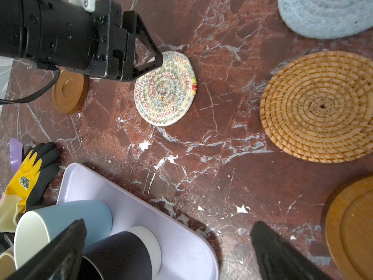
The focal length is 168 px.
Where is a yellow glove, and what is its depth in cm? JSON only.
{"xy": [24, 183], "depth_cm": 39.0}
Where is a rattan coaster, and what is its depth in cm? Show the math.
Position in the image: (329, 105)
Endpoints: (330, 51), (330, 163)
Span in pixels = 163 − 51 = 112 px
Actual span ≈ 10.6 cm
Depth = focal length × actual span ÷ span in pixels = 168 × 10.6 ÷ 112 = 15.9 cm
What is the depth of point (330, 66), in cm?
17.0
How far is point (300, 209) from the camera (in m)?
0.173
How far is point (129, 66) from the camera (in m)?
0.181
